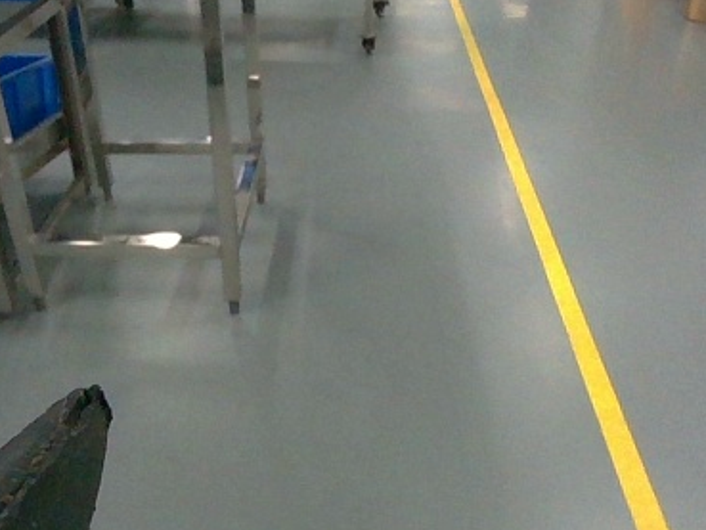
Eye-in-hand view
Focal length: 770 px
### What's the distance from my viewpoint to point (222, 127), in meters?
Roughly 1.56 m.

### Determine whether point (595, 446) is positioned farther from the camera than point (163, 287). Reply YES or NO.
NO.

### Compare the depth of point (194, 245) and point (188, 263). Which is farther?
Point (188, 263).

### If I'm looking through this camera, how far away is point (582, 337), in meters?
Roughly 1.77 m.

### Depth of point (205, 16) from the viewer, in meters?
Roughly 1.43 m.

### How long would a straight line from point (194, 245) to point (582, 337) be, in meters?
Roughly 0.91 m.

